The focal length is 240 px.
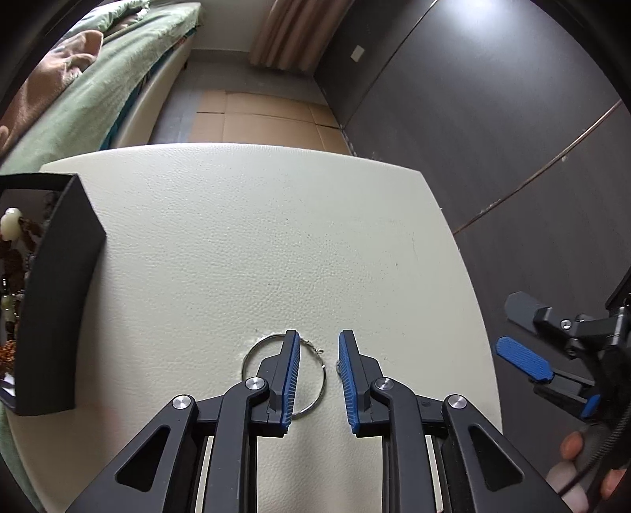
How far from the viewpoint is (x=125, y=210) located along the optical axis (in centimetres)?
12.5

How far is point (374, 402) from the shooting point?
0.073m

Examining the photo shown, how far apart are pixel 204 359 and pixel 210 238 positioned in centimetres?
7.5

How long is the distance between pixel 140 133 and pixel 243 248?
23.80 inches

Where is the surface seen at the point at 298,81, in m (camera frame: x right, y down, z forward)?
(-0.113, -1.168, 1.132)

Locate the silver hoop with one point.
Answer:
(312, 399)

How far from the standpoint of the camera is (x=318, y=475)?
0.363 ft

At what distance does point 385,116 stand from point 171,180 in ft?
2.911

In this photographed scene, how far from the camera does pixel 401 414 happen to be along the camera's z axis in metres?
0.061

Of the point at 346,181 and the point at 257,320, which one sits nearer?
the point at 257,320

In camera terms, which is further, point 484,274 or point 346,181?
point 484,274

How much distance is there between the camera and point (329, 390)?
0.137 metres

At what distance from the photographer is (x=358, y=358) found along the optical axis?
9.4 cm

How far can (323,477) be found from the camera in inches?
4.37

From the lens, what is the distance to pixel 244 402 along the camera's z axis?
6.5cm

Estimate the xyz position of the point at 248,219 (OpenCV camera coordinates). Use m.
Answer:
(-0.048, -0.038, 0.160)

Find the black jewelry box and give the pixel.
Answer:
(59, 284)

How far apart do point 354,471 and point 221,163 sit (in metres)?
0.244

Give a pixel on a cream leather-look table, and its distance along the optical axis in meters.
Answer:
(245, 237), 0.154 meters

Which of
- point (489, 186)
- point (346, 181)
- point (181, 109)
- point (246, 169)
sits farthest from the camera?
point (181, 109)

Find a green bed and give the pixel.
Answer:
[118,67]
